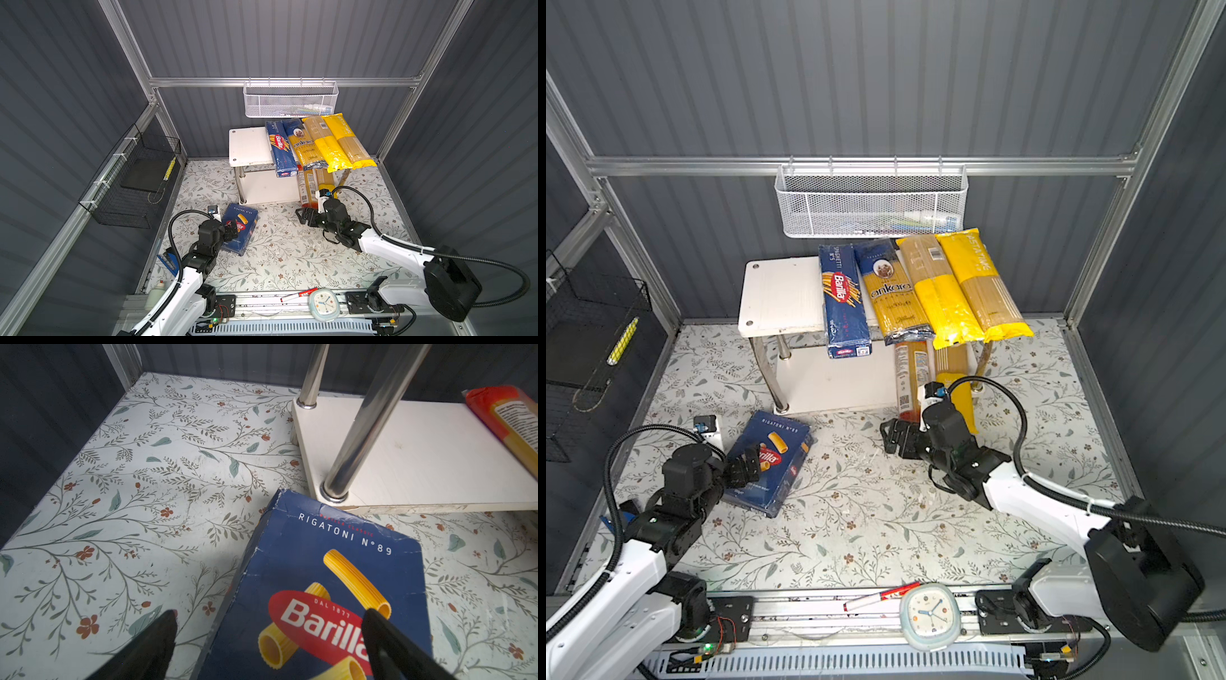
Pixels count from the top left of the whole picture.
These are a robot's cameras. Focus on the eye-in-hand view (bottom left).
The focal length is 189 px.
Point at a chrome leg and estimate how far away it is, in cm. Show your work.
Location: (357, 431)
Opposite edges: (358, 410), (384, 424)
Apparent span = √((384 - 358)² + (424 - 410)²) = 30 px
Real span ≈ 2.0 cm
Distance = focal length · real span / apparent span = 189 · 2.0 / 30 = 12.6 cm
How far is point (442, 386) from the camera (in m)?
0.47
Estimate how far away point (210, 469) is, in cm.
29.0
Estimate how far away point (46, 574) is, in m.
0.20
